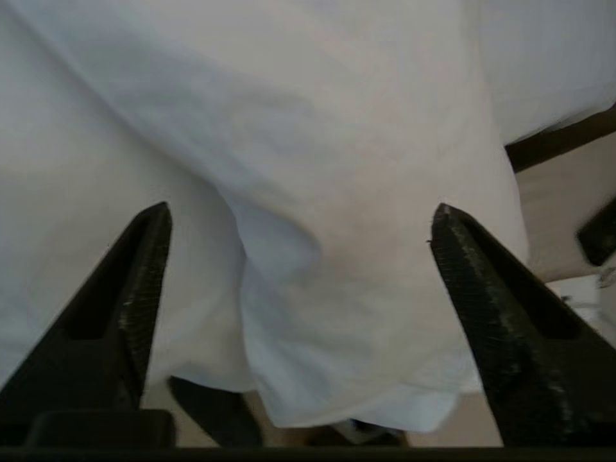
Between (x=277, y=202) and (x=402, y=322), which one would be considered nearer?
(x=277, y=202)

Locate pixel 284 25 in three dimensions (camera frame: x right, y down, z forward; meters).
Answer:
(-0.009, -0.075, 0.151)

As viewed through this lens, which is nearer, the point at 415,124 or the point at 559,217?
the point at 415,124

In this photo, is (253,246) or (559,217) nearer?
(253,246)

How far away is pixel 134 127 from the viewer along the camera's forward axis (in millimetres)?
163

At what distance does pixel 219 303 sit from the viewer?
0.23 m

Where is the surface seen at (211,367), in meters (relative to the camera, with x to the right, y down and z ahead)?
(-0.060, 0.084, 0.251)

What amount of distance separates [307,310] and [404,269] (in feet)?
0.15

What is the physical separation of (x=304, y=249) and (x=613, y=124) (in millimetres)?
677

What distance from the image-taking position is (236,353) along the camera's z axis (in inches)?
10.05

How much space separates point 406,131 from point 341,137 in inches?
1.37

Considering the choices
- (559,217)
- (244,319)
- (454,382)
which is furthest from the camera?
(559,217)

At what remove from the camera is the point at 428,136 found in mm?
188

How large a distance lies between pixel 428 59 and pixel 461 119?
3.5cm

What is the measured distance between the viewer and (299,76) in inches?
6.00

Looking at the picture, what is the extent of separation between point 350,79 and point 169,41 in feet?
0.22

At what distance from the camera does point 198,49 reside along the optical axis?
140 millimetres

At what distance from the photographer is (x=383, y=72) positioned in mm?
172

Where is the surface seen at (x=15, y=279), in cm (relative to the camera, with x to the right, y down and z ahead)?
(-12.8, 2.1, 17.1)

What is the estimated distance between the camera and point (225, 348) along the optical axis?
0.25m

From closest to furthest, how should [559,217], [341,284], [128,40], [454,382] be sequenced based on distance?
[128,40] → [341,284] → [454,382] → [559,217]

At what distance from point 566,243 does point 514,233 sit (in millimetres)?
362

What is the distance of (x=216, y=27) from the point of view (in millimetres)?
143
